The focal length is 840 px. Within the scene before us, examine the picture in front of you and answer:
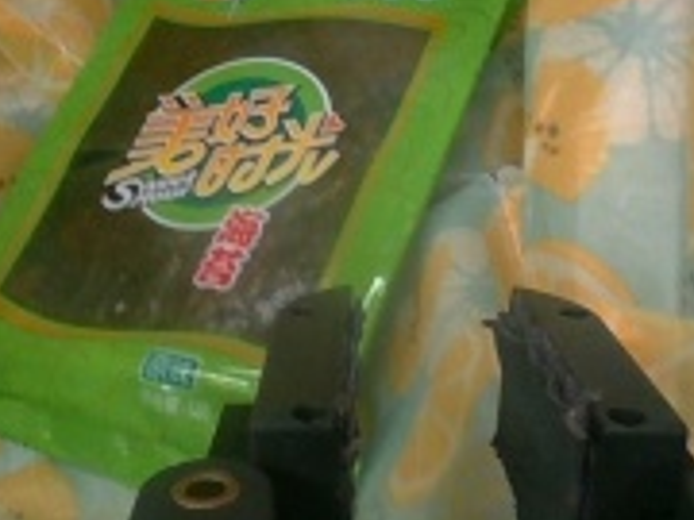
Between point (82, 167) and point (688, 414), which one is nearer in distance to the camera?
point (688, 414)

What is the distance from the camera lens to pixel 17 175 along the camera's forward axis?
8.26 inches

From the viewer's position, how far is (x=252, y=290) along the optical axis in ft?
0.561

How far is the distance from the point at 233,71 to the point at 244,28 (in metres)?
0.013

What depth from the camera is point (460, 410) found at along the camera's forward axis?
0.132 meters

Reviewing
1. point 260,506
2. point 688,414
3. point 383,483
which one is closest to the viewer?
point 260,506

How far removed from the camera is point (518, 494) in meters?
0.092

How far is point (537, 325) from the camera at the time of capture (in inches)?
3.60

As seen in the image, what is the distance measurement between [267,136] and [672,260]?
10.2 cm

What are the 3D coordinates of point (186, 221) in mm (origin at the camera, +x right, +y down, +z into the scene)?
(-36, -8, 189)

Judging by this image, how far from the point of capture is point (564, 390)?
0.082 metres

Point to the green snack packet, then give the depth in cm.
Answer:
(233, 190), 18.9 cm

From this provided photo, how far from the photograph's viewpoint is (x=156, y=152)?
20.5 centimetres

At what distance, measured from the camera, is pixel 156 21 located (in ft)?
0.745

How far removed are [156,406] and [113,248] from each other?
4.3 cm

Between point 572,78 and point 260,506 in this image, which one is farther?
point 572,78

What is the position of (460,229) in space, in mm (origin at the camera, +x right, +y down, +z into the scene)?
(23, -6, 169)

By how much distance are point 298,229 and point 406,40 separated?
0.054 meters
